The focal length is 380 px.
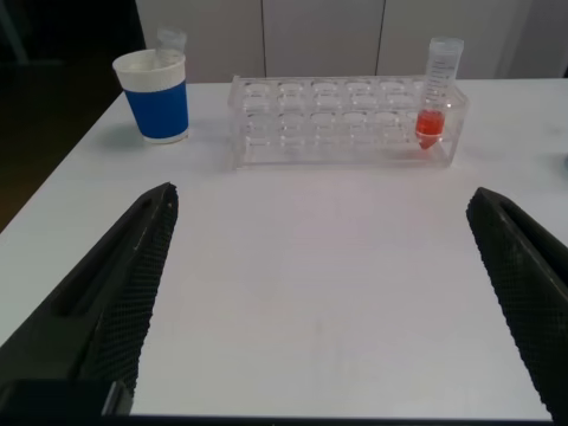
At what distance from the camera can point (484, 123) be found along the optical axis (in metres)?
0.485

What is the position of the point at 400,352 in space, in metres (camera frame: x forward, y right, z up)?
(0.246, 0.075, -0.090)

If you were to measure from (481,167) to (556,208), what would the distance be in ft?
0.273

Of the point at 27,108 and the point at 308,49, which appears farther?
the point at 27,108

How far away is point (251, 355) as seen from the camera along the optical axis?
0.248m

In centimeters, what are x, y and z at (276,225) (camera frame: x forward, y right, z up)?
(34.6, -0.7, -1.1)

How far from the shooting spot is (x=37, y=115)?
7.469 ft

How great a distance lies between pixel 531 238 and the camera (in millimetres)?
95

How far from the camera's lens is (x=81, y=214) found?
1.194 ft

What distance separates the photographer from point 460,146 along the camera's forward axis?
0.445m

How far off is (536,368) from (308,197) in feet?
0.976

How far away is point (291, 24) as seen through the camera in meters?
1.281

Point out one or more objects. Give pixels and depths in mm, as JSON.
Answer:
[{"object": "red tube", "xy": [436, 95], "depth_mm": 376}]

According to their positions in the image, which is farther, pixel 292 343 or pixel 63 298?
pixel 292 343

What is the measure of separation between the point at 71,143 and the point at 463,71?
1883 mm

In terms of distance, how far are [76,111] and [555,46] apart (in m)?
2.393

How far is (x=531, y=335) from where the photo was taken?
8.8 centimetres

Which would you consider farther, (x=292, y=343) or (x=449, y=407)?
(x=292, y=343)
